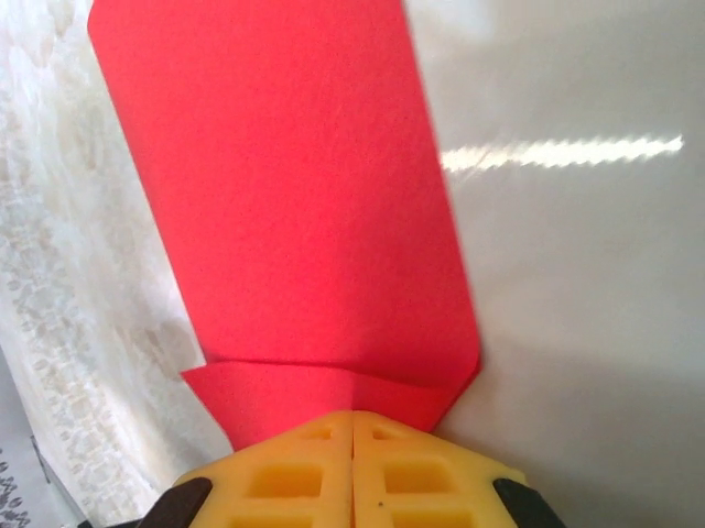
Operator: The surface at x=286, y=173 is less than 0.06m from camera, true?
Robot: No.
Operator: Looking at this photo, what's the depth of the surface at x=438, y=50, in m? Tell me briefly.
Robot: 0.061m from the camera.
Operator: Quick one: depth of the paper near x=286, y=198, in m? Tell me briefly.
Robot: I'd estimate 0.091m.
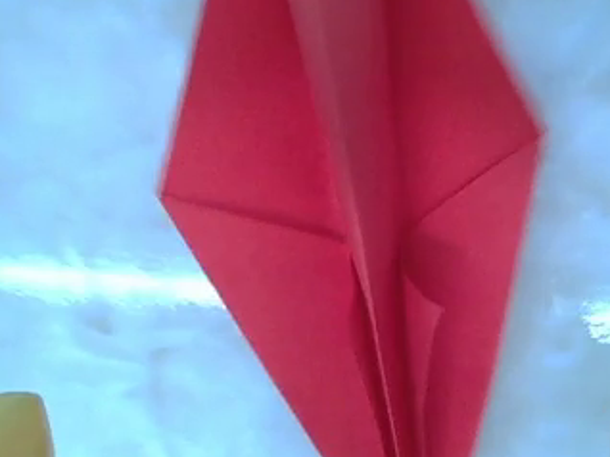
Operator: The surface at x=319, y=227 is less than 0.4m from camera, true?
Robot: Yes.
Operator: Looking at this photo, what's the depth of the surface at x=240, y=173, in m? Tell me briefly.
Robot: 0.214m from the camera.
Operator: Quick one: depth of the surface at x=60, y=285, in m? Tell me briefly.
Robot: I'd estimate 0.225m.
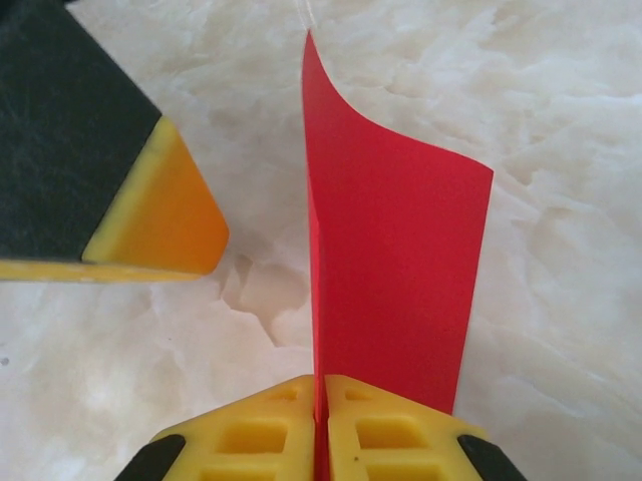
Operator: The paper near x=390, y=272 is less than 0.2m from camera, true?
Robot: Yes.
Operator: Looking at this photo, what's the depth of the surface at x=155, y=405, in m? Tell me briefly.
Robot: 0.144m from the camera.
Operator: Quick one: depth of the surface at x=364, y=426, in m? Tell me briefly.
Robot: I'd estimate 0.070m.
